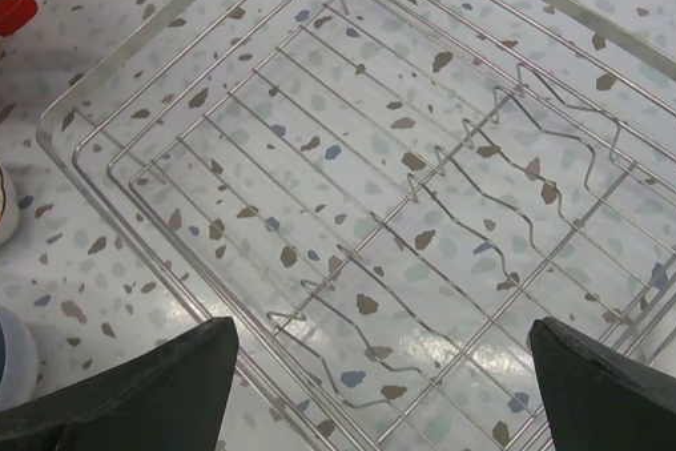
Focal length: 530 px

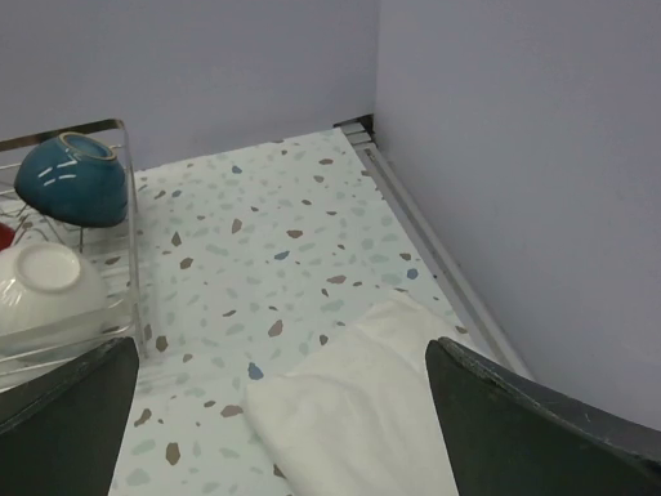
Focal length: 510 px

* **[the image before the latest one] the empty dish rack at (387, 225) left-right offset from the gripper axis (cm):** right: 0.3
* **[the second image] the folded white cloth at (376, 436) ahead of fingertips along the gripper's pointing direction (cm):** 8.5
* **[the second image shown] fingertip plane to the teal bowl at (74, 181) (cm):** 33.5
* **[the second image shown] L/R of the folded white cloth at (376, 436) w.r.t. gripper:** right
